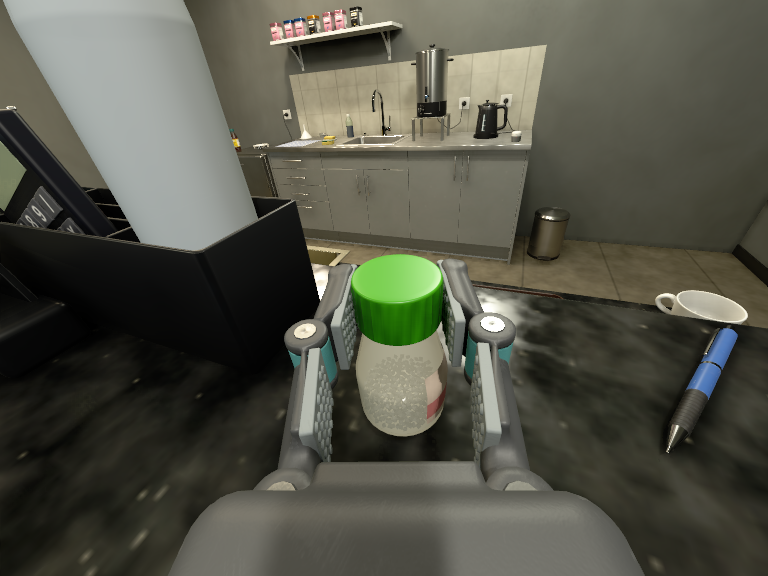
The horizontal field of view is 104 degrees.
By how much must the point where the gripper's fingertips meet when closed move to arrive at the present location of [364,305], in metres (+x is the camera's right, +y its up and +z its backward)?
(-0.014, -0.001, 0.020)

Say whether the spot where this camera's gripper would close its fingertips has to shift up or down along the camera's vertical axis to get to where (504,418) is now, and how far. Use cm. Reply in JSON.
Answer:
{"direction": "down", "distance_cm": 2.6}

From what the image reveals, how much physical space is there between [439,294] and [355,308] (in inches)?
1.42

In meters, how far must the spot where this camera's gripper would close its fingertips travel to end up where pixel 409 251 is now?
2.687

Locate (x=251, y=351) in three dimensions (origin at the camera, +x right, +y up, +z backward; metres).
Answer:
(-0.095, -0.045, -0.215)

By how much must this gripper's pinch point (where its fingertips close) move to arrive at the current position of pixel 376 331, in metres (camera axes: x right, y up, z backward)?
(-0.009, -0.012, 0.016)

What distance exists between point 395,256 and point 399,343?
0.134 feet

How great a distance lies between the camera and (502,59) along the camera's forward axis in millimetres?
2221

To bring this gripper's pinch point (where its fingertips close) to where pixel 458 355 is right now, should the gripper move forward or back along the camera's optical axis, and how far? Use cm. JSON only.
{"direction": "back", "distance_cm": 2.3}

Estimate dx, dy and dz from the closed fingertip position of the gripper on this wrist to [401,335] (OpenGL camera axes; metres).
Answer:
(0.000, -0.013, 0.019)

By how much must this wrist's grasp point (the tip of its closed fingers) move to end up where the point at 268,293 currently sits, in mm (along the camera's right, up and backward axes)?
(-92, 2, -86)

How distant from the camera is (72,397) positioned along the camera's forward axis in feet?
0.733

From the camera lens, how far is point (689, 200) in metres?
2.265

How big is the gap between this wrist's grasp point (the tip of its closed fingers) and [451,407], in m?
0.098

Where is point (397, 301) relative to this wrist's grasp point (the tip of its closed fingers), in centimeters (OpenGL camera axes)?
(-0.1, 0.1, 2.7)

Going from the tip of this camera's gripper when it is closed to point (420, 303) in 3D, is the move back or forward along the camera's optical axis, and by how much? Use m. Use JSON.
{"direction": "back", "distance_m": 0.025}

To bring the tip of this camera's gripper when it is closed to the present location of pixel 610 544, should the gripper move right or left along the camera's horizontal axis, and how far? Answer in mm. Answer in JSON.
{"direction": "right", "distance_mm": 26}

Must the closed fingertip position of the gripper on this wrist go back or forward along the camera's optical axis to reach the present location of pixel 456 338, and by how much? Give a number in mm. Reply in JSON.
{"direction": "back", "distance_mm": 28}

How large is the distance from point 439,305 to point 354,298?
0.035 metres

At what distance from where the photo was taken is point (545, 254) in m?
2.442
